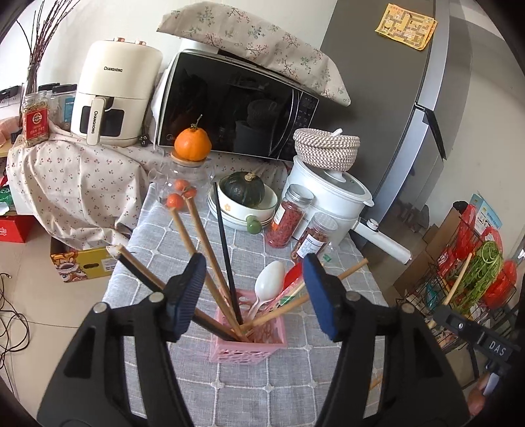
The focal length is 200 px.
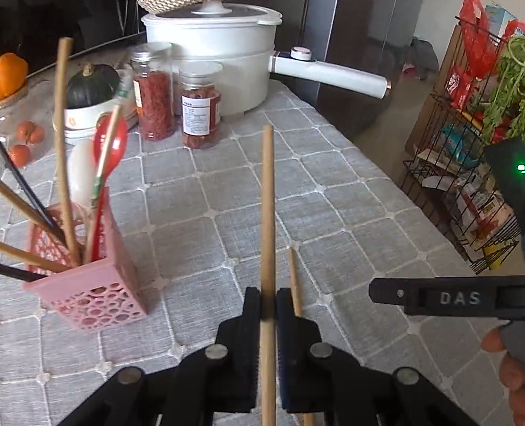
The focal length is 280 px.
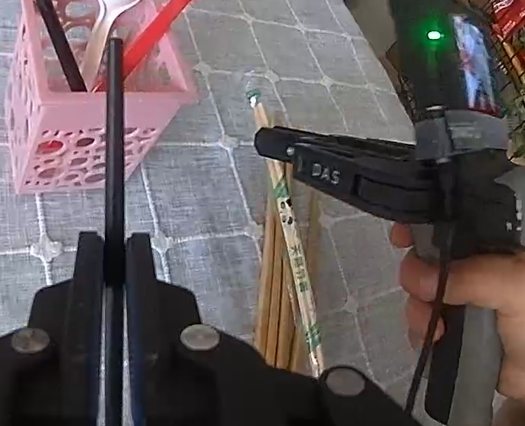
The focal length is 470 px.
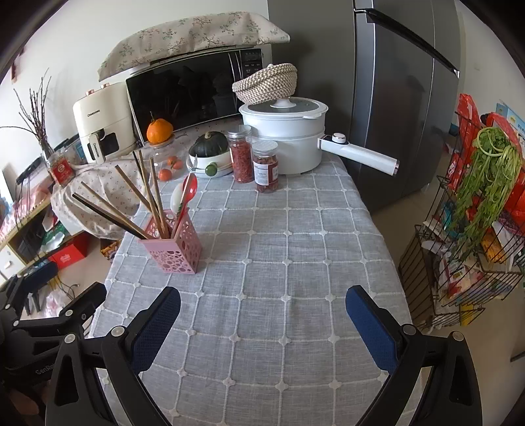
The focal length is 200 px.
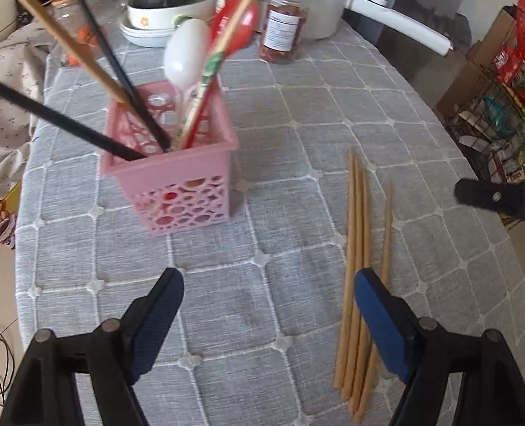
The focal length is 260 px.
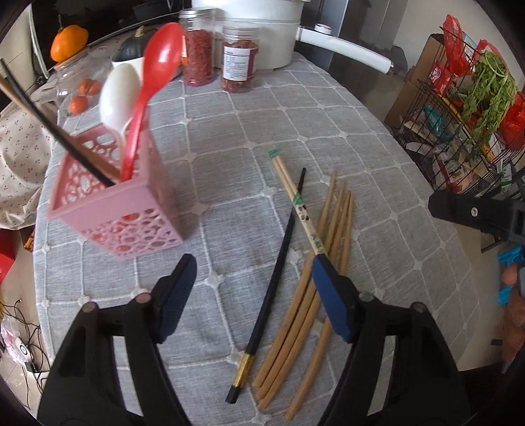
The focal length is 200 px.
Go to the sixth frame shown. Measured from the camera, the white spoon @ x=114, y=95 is 10 centimeters away.
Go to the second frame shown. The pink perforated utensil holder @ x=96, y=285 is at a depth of 17 centimeters.
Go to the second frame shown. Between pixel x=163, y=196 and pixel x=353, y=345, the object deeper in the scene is pixel x=163, y=196.
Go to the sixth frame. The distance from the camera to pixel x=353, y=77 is 61 centimeters.
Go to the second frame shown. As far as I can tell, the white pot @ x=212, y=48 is 34 centimeters from the camera.
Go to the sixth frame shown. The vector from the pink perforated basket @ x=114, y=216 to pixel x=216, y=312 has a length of 11 centimeters.
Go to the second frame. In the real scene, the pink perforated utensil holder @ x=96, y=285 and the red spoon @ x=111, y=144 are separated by 10 centimeters, point to point.
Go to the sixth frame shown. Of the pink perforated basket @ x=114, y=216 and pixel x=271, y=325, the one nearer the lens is the pink perforated basket @ x=114, y=216.
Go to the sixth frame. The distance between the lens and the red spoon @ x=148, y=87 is 9 centimeters.
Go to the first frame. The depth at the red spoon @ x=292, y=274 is 22 centimeters.
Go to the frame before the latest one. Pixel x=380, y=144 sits 29 centimeters from the camera.
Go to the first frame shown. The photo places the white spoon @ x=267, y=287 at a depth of 22 centimeters.
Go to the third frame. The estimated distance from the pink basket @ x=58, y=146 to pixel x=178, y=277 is 11 centimeters.
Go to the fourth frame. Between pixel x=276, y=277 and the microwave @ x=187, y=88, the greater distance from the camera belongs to the microwave @ x=187, y=88.
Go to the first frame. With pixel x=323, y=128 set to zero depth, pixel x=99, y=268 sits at -28 centimeters.
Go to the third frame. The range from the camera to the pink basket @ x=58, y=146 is 21 centimeters.
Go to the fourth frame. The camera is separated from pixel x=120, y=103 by 46 centimeters.
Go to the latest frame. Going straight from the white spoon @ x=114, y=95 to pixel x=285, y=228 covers 18 centimeters.
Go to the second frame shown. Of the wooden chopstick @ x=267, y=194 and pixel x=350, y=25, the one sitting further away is pixel x=350, y=25.
